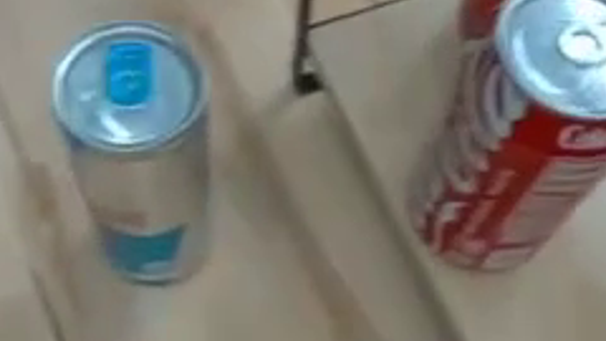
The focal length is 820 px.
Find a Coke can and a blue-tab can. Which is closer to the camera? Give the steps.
Coke can: at (551, 109), depth ≈ 24.9 cm
Blue-tab can: at (130, 79), depth ≈ 27.8 cm
Depths: 24.9 < 27.8
Closer: Coke can
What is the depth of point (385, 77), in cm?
39.2
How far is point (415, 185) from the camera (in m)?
0.350
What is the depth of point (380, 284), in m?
0.403
